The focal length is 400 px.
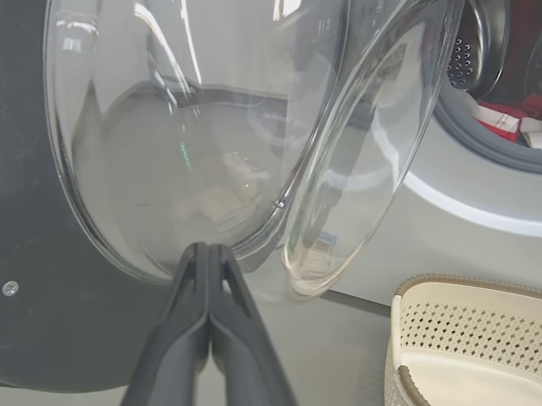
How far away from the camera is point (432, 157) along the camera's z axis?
427mm

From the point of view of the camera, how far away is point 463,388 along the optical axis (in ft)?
1.78

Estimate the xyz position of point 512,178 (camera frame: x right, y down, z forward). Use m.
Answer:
(0.230, -0.025, 0.422)

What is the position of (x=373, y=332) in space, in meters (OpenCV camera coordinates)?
(0.133, 0.172, 0.569)

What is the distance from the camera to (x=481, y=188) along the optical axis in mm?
436

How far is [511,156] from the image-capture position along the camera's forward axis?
0.42 meters

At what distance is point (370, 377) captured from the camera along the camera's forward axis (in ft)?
1.73

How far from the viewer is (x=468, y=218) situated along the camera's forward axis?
45.6 cm

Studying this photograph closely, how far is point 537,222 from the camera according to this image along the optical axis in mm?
443

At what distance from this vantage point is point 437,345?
1.793ft

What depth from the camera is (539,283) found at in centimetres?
47.8
